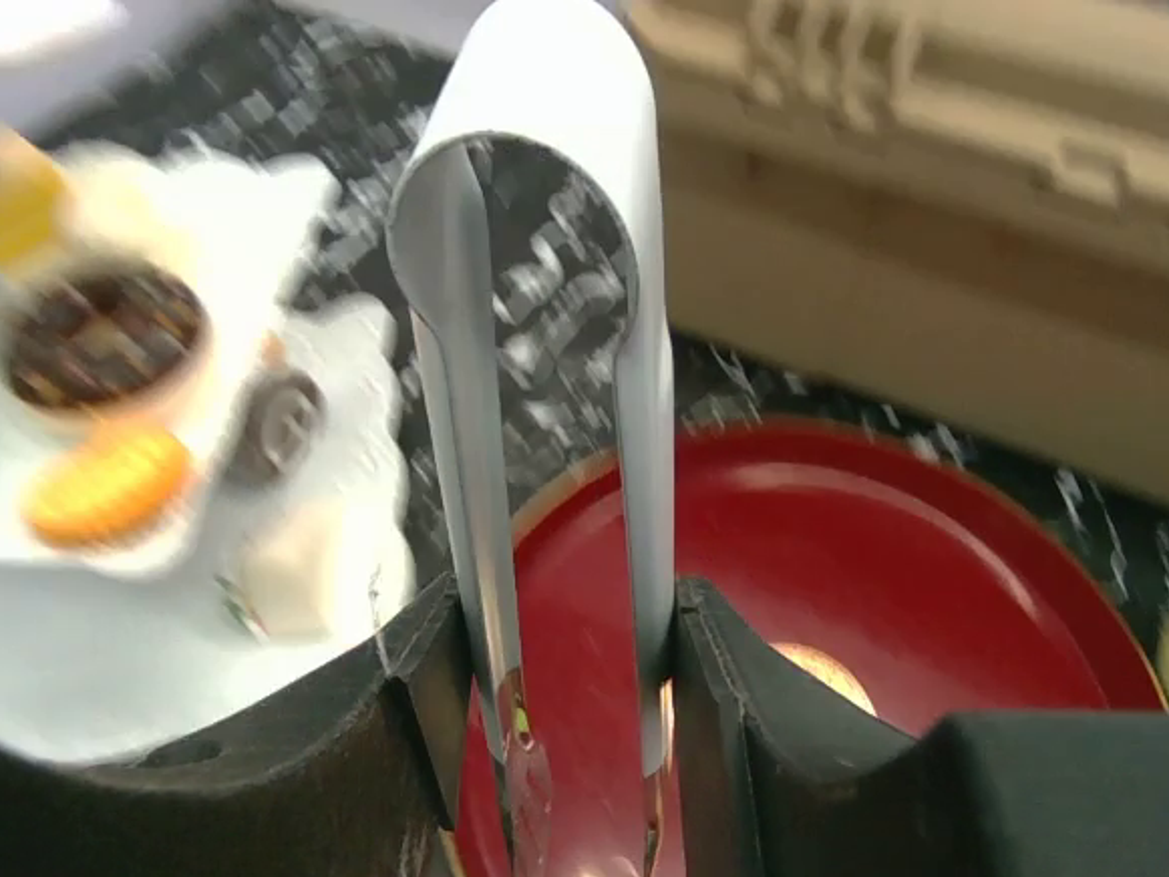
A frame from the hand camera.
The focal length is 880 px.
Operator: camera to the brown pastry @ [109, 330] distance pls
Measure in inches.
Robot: 11.3in
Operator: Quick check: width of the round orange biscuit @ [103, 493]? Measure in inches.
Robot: 1.9in
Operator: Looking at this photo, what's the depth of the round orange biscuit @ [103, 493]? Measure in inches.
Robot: 10.3in
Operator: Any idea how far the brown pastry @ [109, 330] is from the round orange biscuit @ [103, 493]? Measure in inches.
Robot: 2.4in
